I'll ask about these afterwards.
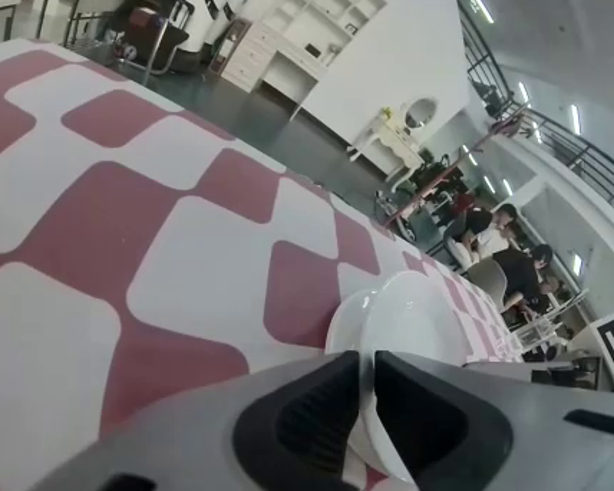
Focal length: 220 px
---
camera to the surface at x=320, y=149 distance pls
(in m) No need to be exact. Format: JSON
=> {"result_m": 2.6}
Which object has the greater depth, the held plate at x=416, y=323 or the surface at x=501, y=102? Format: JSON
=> {"result": "surface at x=501, y=102"}
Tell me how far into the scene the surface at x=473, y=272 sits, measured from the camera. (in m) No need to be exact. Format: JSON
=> {"result_m": 1.4}
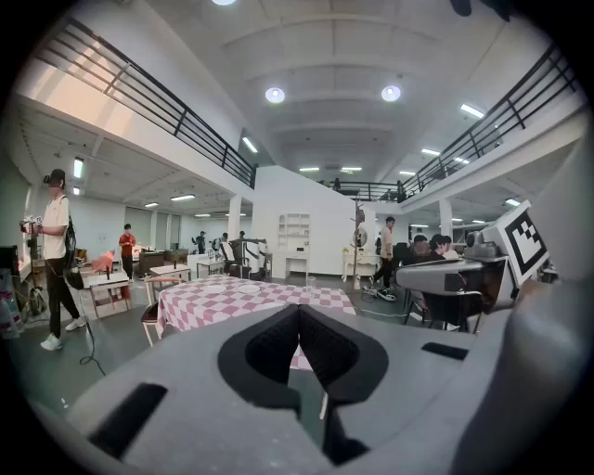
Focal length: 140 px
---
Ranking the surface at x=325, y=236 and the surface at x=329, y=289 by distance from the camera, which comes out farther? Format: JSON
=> {"result": "surface at x=325, y=236"}
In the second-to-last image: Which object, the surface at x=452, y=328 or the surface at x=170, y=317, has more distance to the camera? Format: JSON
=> {"result": "surface at x=452, y=328"}
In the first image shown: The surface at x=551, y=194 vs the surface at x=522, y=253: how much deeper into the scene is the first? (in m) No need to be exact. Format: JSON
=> {"result_m": 1.4}
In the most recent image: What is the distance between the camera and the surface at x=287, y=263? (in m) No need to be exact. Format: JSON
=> {"result_m": 4.1}
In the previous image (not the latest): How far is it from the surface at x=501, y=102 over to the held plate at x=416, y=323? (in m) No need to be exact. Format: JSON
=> {"result_m": 7.0}
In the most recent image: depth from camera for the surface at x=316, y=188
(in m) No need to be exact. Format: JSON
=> {"result_m": 4.3}
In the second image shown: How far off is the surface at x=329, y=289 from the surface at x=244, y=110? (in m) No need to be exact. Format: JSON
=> {"result_m": 5.3}
